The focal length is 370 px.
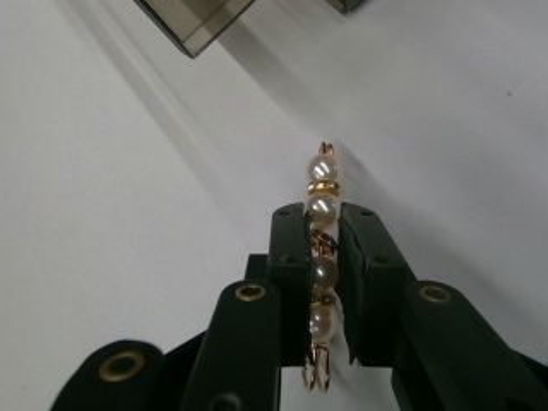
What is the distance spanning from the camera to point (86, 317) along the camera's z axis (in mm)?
145

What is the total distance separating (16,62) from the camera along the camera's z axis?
187mm

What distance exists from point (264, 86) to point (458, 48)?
0.235 feet

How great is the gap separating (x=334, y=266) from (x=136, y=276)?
0.09 metres

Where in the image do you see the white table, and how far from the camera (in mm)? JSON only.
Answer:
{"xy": [50, 213], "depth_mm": 160}

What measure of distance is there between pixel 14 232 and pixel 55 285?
0.112 feet

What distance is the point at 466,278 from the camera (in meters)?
0.11

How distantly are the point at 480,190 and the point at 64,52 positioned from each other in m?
0.19

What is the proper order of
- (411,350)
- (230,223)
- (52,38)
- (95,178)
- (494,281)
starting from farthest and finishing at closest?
(52,38) → (95,178) → (230,223) → (494,281) → (411,350)

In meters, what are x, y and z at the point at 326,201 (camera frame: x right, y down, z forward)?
(0.013, -0.001, 0.091)

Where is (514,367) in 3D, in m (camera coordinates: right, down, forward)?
(0.034, 0.023, 0.051)

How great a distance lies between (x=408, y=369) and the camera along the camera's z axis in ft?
0.21

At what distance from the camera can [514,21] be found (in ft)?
0.42

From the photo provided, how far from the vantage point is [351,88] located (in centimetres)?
13.7

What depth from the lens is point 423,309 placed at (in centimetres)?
6.4

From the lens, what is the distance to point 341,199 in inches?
5.01

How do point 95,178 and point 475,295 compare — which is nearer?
point 475,295

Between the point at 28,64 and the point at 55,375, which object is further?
the point at 28,64
